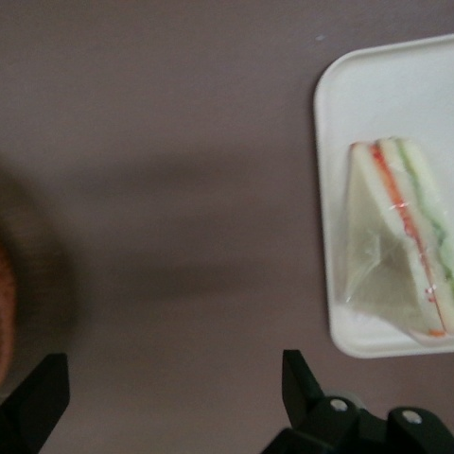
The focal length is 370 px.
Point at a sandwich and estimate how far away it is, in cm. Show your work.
Position in the image: (407, 270)
Edges: (355, 143), (424, 335)
Apparent size = √((424 - 355)² + (335 - 143)²) = 204 px
True size ≈ 15.3 cm
Depth = focal length · true size / apparent size = 370 · 15.3 / 204 = 27.8 cm
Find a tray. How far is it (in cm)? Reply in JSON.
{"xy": [450, 92], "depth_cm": 27.6}
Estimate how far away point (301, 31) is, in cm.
27.2
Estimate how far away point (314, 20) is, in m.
0.27
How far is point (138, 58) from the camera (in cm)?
28.7
